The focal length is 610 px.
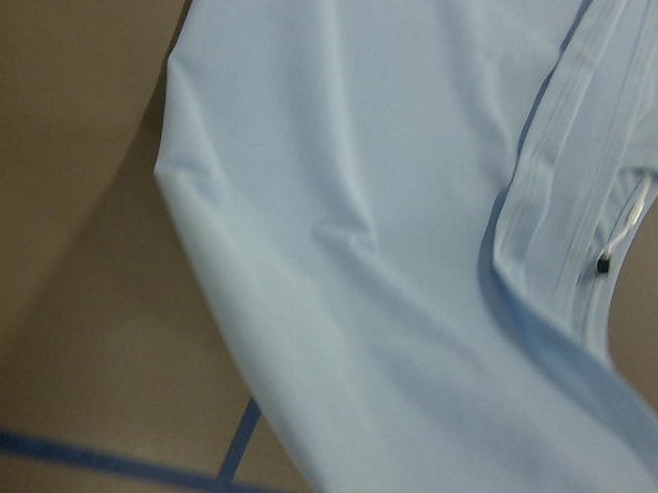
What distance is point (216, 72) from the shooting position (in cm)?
29.5

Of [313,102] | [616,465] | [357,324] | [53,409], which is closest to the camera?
[53,409]

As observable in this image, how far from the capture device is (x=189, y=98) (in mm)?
290

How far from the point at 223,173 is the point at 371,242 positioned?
9.7 centimetres

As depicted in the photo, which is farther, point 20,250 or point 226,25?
point 226,25

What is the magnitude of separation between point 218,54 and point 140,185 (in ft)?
0.243

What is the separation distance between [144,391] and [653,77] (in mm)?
400

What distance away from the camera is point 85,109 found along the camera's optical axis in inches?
10.64

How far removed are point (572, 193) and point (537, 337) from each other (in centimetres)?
10.2

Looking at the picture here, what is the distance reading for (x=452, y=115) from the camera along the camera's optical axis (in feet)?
1.202

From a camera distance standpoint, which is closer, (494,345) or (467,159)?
(467,159)

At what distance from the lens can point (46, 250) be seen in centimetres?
27.4

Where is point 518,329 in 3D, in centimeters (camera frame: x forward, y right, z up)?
(42.5, 12.8, -5.6)

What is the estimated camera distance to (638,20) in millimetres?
425

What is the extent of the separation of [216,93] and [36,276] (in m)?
0.120

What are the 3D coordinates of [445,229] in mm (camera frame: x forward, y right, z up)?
(380, 71, 11)

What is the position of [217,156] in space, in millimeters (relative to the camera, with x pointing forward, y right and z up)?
(302, -56, 45)

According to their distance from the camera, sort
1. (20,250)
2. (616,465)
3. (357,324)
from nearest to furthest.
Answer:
(20,250) → (357,324) → (616,465)

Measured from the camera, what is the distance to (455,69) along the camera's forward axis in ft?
1.187

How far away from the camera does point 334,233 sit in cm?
34.0

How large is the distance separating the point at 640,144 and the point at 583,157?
0.058 meters

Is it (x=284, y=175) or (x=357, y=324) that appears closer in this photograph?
(x=284, y=175)

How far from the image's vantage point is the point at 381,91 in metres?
0.341
